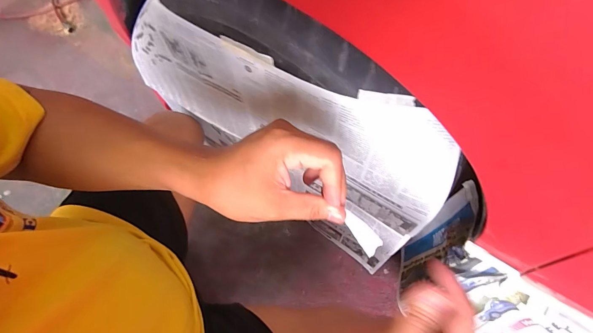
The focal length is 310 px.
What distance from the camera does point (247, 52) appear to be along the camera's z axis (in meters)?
0.360

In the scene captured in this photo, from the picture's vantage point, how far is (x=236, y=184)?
9.89 inches

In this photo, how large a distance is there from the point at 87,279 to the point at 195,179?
123mm

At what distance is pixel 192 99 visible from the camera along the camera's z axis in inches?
23.96

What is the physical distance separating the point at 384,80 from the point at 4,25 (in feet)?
5.855

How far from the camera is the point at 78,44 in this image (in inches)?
48.24

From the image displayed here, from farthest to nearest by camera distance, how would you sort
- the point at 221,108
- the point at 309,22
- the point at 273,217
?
the point at 221,108 > the point at 309,22 > the point at 273,217

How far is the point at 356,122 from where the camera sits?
347 mm

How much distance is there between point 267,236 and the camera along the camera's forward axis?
2.628ft

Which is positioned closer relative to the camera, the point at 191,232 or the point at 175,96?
the point at 175,96

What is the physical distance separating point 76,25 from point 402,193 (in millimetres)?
1452

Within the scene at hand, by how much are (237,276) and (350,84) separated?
1.974 feet

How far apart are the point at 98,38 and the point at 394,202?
1.293m

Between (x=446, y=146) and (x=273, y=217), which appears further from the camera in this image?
(x=446, y=146)

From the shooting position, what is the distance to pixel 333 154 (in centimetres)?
24.1

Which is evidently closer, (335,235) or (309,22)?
(309,22)

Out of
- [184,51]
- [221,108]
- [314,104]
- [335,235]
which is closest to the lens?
[314,104]

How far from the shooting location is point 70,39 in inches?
48.81

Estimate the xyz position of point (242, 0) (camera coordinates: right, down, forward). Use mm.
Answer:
(-57, -174, 329)

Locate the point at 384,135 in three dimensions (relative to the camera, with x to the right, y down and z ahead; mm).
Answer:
(100, -35, 354)

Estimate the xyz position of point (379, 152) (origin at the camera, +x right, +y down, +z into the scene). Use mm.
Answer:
(98, -16, 371)

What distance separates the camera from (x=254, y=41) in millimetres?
339

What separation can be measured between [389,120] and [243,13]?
0.194 meters
